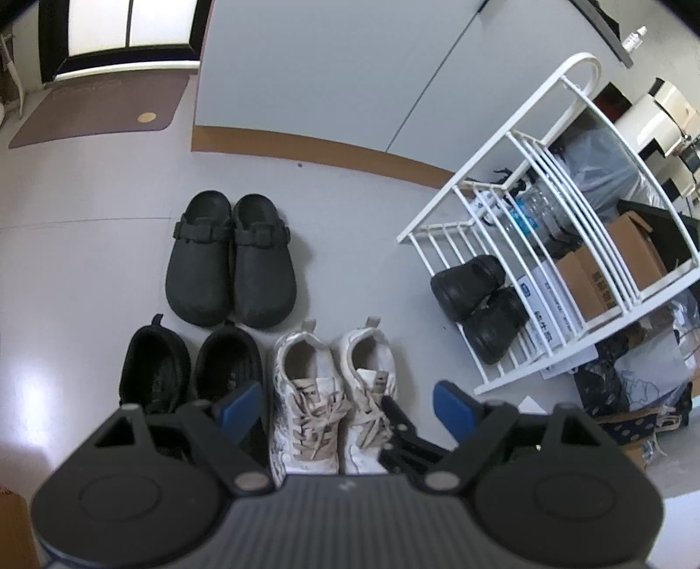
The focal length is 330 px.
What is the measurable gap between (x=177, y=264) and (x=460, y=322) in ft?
1.868

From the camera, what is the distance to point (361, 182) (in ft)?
2.749

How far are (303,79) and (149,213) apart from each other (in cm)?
43.2

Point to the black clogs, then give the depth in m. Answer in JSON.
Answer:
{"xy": [232, 261], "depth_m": 0.532}

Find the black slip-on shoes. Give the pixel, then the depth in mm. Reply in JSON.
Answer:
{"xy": [162, 365], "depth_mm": 418}

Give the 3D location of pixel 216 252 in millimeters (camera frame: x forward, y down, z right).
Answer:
(502, -91, -224)

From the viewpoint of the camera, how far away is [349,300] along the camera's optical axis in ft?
2.131

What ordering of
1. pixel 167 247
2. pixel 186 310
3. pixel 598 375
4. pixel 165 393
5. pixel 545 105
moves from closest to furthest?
pixel 165 393 → pixel 186 310 → pixel 167 247 → pixel 545 105 → pixel 598 375

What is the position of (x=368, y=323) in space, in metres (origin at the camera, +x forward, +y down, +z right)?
(0.512, 0.027, 0.029)

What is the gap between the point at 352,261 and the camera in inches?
27.48

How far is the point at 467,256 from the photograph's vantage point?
86.1cm

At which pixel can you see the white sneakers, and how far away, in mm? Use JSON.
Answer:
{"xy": [335, 394], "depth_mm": 444}

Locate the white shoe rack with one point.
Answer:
(516,228)

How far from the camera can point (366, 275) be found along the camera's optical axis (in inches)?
27.36

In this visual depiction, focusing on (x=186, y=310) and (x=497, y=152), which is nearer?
(x=186, y=310)

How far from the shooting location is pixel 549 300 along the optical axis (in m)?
0.709

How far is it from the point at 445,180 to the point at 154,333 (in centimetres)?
90.4

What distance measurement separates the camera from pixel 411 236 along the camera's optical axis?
766 millimetres

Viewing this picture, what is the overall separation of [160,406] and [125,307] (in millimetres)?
236

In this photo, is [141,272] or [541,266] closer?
[141,272]

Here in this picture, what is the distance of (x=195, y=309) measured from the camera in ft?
1.551
